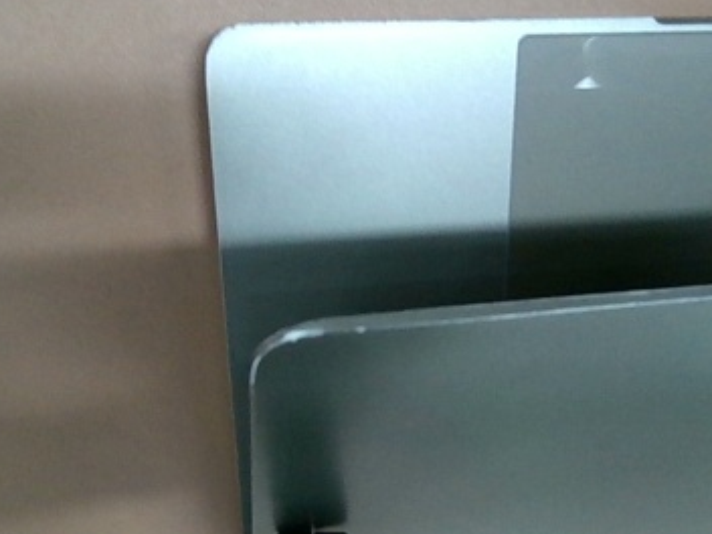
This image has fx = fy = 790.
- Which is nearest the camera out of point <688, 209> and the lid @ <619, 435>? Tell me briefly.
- The lid @ <619, 435> is in front.
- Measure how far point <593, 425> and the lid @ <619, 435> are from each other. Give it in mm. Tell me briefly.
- I'd say 8 millimeters.
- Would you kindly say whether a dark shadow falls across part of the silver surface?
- Yes, a dark shadow falls across part of the silver surface.
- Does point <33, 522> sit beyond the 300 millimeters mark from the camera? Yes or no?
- No
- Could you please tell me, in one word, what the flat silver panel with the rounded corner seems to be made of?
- Metal
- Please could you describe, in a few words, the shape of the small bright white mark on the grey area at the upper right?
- A small triangle
